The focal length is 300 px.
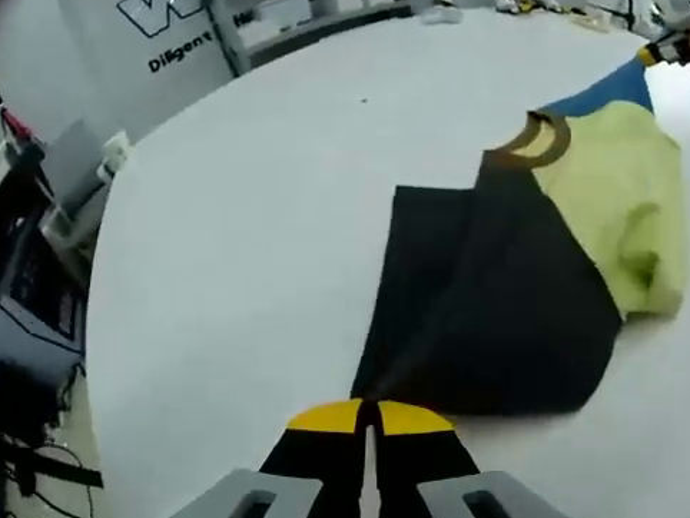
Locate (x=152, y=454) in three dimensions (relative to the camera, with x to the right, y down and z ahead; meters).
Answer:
(-0.158, 0.152, 0.168)

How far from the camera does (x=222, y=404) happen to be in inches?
7.28

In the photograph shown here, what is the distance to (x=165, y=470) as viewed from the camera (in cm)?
15.9

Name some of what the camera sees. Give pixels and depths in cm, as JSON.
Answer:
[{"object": "white round table", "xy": [252, 236], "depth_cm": 27.8}]

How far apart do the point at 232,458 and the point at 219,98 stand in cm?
78.4

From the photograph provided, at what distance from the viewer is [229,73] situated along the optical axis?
2.002 m

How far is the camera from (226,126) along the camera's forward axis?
0.490 meters

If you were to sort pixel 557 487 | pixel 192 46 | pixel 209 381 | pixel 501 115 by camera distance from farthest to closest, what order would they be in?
pixel 192 46
pixel 501 115
pixel 209 381
pixel 557 487

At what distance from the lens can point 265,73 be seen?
688mm

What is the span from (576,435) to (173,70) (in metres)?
2.686

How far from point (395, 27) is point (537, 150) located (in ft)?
2.663

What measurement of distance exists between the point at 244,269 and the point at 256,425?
133 millimetres

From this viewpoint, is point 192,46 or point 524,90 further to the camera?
point 192,46

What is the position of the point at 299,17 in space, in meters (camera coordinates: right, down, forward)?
(-0.375, -1.761, 1.696)

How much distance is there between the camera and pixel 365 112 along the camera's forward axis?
1.232ft

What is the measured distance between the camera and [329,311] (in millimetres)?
209

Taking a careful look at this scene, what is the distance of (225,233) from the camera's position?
292 mm
